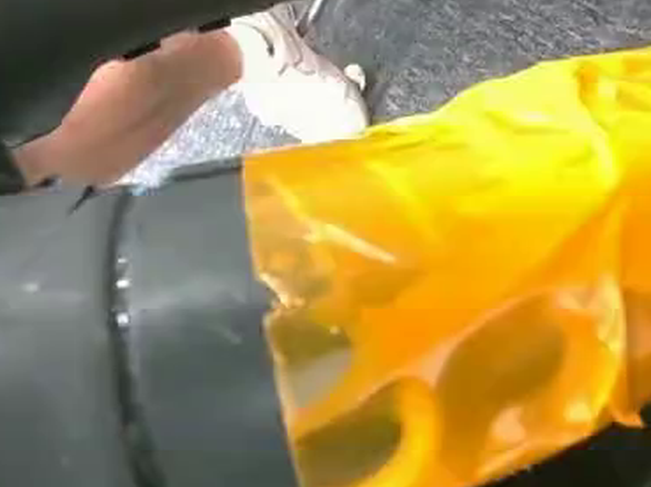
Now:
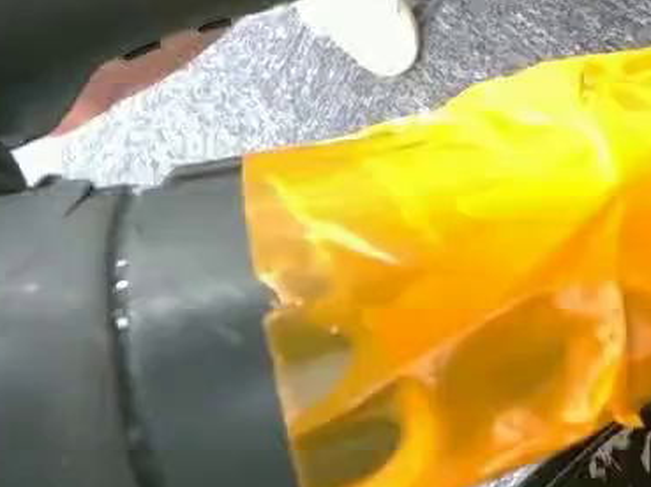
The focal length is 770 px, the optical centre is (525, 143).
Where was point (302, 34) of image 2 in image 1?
[253, 124]
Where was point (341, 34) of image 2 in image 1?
[291, 121]
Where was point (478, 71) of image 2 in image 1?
hidden
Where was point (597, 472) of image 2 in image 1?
out of view
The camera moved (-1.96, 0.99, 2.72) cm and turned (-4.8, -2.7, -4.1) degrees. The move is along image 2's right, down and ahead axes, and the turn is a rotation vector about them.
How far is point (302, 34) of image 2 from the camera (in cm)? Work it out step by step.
Match in image 1: (253, 124)
Lens distortion: small
Without the rotation = (253, 124) rotated by (4.8, 2.7, 4.1) degrees = (296, 42)
Shift in y = 42 − 34 = 8 px, too small to triangulate
Estimated depth ≈ 128.2 cm
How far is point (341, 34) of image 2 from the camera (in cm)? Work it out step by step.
Match in image 1: (291, 121)
Lens distortion: small
Without the rotation = (291, 121) rotated by (4.8, 2.7, 4.1) degrees = (333, 42)
Shift in x = 333 − 341 = -8 px, too small to triangulate
Estimated depth ≈ 108.3 cm
